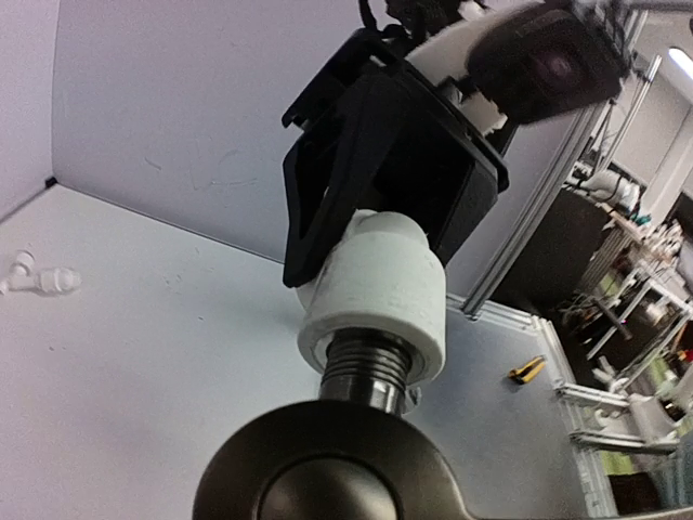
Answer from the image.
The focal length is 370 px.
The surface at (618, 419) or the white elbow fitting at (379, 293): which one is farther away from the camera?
surface at (618, 419)
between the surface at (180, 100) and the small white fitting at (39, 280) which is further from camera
surface at (180, 100)
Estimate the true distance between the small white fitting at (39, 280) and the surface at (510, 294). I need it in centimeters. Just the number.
119.9
